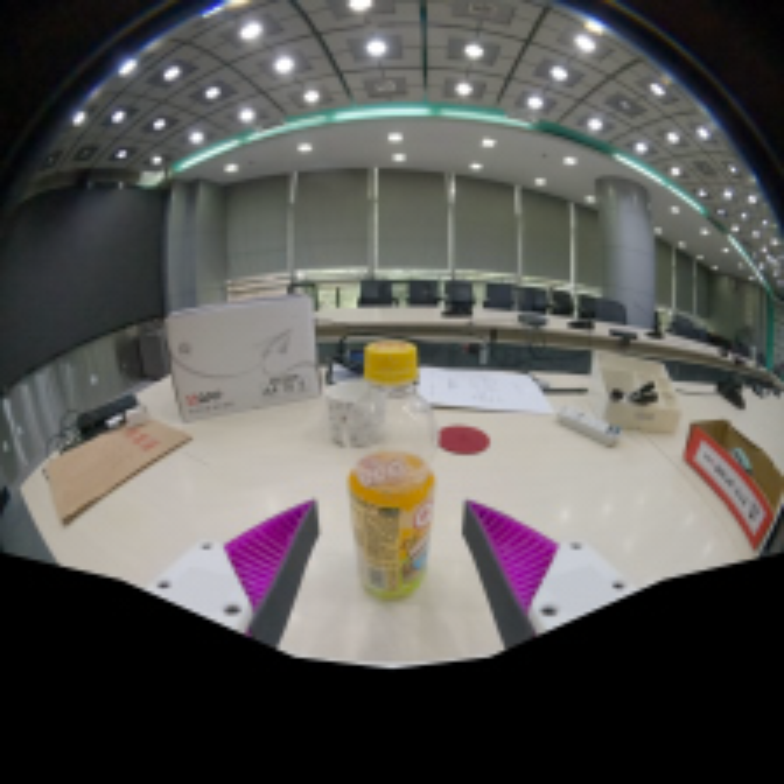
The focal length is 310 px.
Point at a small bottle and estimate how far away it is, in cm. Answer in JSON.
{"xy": [393, 484], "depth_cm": 17.9}
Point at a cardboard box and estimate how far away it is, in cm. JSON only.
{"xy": [232, 358], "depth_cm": 54.4}
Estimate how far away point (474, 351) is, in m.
2.089
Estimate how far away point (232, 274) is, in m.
4.629
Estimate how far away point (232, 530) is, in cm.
28.8
